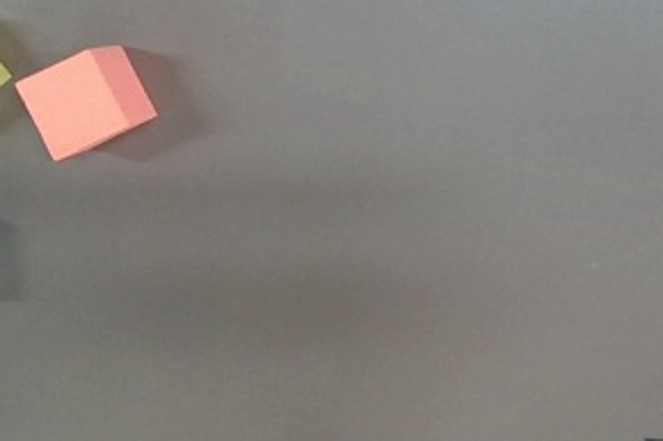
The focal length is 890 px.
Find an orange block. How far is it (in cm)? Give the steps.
Pixel: (83, 99)
Edges: (34, 125), (136, 74)
Apparent size = sqrt((136 - 34)**2 + (125 - 74)**2) = 114 px
True size ~ 7.7 cm
Depth = focal length * true size / apparent size = 890 * 7.7 / 114 = 60.1 cm
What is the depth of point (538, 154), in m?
0.670
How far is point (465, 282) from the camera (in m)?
0.683
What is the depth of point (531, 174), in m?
0.672
